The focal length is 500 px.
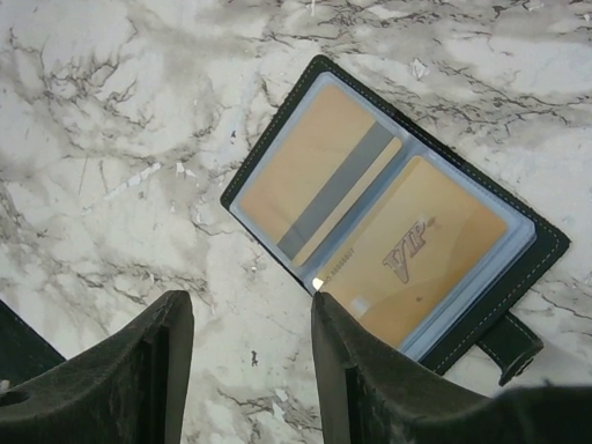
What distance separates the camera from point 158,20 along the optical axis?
1.122 ft

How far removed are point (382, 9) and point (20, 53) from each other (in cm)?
32.0

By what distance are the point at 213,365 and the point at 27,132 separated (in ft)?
0.852

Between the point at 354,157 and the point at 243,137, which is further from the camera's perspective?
the point at 243,137

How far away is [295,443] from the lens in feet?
0.916

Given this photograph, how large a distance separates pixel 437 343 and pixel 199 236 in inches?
6.24

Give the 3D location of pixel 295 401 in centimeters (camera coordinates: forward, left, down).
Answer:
(28.0, 0.1, 10.2)

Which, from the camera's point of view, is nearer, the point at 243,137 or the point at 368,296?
the point at 368,296

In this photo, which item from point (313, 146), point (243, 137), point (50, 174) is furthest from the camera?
point (50, 174)

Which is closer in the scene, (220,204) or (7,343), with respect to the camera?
(220,204)

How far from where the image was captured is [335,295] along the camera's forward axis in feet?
0.851

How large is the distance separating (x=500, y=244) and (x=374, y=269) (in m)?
0.059

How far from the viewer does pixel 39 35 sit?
15.94 inches

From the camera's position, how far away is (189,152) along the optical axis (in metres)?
0.324

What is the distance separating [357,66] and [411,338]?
0.470ft

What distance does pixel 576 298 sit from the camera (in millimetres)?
219

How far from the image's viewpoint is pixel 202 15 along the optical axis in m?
0.323

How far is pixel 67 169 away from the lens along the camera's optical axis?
1.253ft

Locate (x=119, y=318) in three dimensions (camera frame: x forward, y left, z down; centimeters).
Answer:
(34.9, 12.6, 6.9)

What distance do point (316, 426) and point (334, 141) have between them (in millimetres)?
155

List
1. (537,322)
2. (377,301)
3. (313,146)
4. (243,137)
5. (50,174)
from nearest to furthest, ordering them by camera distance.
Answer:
1. (537,322)
2. (377,301)
3. (313,146)
4. (243,137)
5. (50,174)

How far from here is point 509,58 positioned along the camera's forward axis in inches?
9.32

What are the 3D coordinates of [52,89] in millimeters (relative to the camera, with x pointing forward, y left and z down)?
(395, 196, -107)
